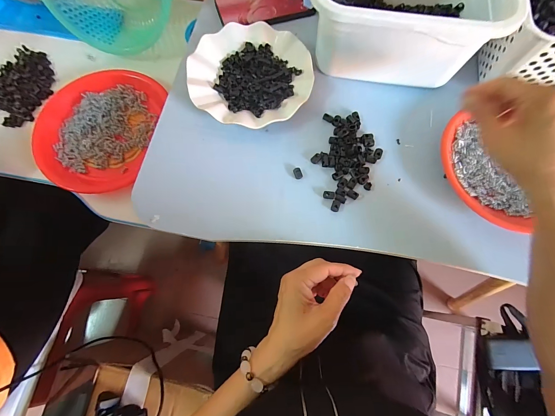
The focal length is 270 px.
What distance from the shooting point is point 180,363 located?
591 millimetres

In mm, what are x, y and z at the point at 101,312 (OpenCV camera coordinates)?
(-667, 396, 1014)

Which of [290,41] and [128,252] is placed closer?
[290,41]

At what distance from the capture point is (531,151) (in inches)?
9.50

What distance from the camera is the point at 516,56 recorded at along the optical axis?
34.7cm

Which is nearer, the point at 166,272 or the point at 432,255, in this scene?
the point at 432,255

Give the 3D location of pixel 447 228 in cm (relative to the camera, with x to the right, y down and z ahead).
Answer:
(22.4, 2.7, 35.0)

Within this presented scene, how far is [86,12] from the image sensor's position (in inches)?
19.46

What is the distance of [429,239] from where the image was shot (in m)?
0.35

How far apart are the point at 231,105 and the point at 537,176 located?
358 millimetres

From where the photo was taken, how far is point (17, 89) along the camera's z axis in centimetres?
47.1

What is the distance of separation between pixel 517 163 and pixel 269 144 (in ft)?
0.92

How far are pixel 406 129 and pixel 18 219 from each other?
0.70 meters

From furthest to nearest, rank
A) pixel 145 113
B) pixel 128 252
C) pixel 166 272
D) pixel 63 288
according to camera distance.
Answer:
pixel 128 252 → pixel 166 272 → pixel 63 288 → pixel 145 113

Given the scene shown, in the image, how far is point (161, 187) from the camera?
0.36 metres

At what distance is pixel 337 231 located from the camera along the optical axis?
361 millimetres

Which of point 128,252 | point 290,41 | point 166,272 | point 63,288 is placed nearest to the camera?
point 290,41

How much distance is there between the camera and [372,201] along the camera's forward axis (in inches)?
14.64

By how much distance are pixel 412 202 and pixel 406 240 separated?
53 mm

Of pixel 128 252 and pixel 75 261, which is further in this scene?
pixel 128 252

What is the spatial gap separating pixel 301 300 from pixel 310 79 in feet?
1.04

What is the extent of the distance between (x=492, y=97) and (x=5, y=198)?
0.75 meters

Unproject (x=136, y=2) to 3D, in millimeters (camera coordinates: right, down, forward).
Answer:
(-270, -394, 512)
